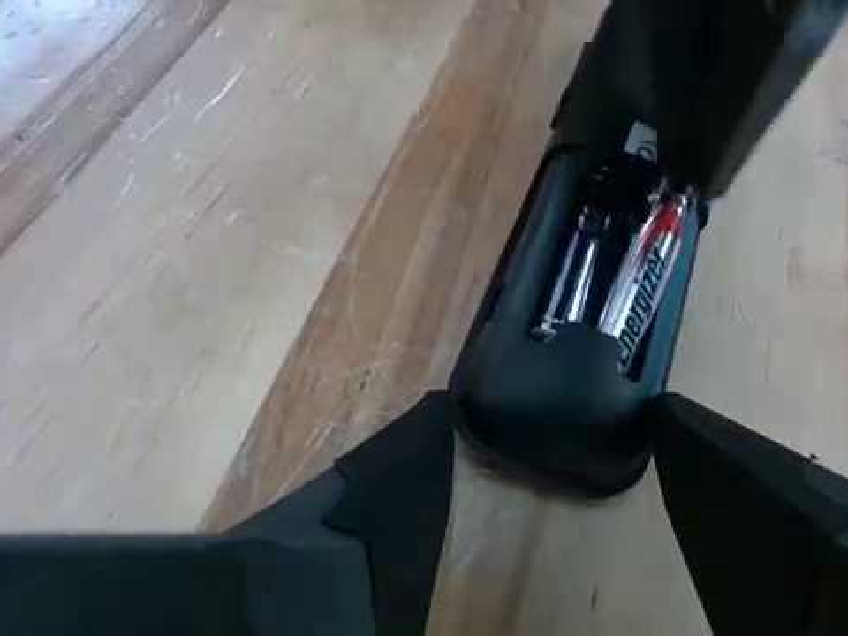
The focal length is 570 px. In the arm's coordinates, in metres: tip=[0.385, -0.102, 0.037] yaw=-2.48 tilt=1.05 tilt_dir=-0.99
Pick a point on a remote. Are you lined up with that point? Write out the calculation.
Remote: at (559, 363)
Going straight down, the gripper lands at: (559, 423)
Error right in the picture ≈ -0.001 m
Error up in the picture ≈ 0.006 m
Picture right, in the arm's axes = (cos(yaw), sin(yaw)) = (cos(-2.48), sin(-2.48)) = (-0.789, -0.614)
Picture up, in the arm's axes = (-sin(yaw), cos(yaw)) = (0.614, -0.789)
Move = error right × picture right + error up × picture up = -0.001 × (-0.789, -0.614) + 0.006 × (0.614, -0.789) = (0.004, -0.004) m
Goal = tip + move = (0.385, -0.102) + (0.004, -0.004) = (0.389, -0.106) m
Length of the move = √(0.004² + (-0.004)²) = 0.006 m
Lined up (within 0.02 m)? 0.006 < 0.02, so yes
